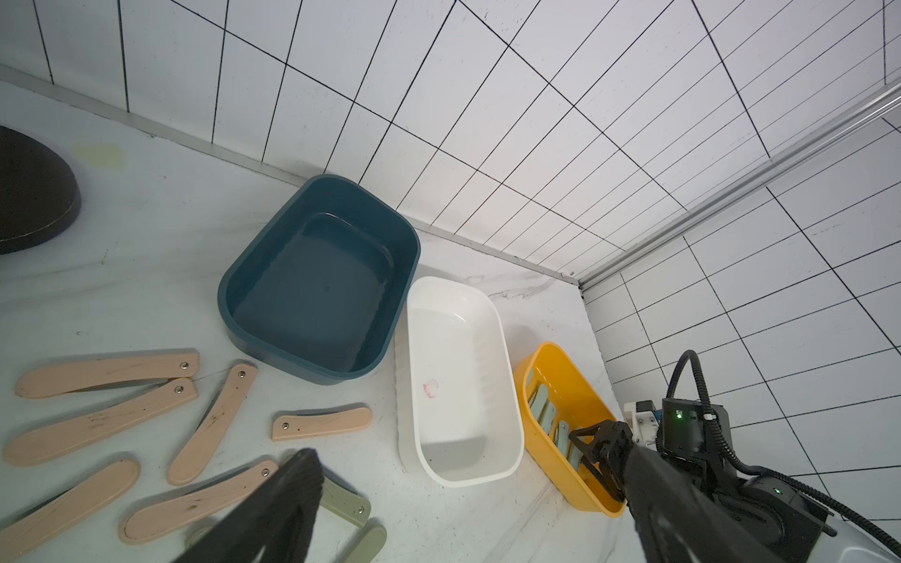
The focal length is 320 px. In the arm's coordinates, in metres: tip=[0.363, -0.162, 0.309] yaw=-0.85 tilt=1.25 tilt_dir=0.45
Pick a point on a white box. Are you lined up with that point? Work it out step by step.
White box: pixel (458, 292)
Spot straight below the gripper: (256, 524)
Offset right in the image ~ 0.166 m
Offset up in the image ~ 0.274 m
Image right, in the arm's axes = (cos(yaw), sin(yaw)) = (cos(-0.85), sin(-0.85)) = (0.660, -0.751)
Image up, in the arm's axes = (-sin(yaw), cos(yaw)) = (0.751, 0.660)
Move = offset right * image right + offset up * image up = 0.166 * (0.660, -0.751) + 0.274 * (0.751, 0.660) = (0.315, 0.056) m
New position = tip + move = (0.363, -0.162) + (0.315, 0.056) = (0.678, -0.106) m
Distance to move = sqrt(0.315**2 + 0.056**2) = 0.320 m
Lined up (within 0.02 m)? 0.320 >= 0.02, so no
